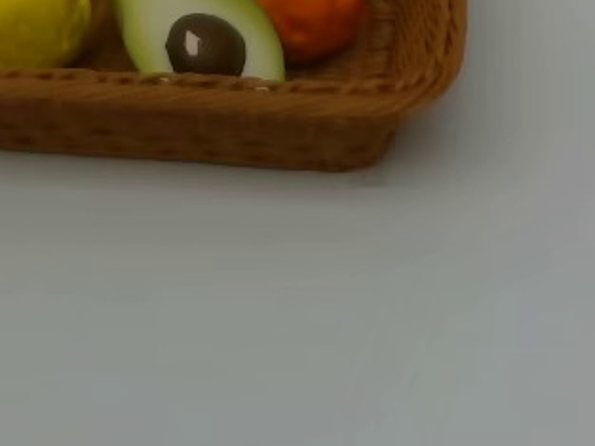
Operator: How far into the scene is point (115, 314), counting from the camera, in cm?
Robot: Maybe 50.3 cm.
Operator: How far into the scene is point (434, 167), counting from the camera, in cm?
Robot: Maybe 57.0 cm.
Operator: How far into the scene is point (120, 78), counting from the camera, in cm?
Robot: Maybe 51.4 cm.
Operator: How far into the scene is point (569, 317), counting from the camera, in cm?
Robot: Maybe 49.7 cm.
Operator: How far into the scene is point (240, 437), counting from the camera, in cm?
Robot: Maybe 45.4 cm.
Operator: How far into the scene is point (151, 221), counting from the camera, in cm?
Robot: Maybe 54.6 cm.
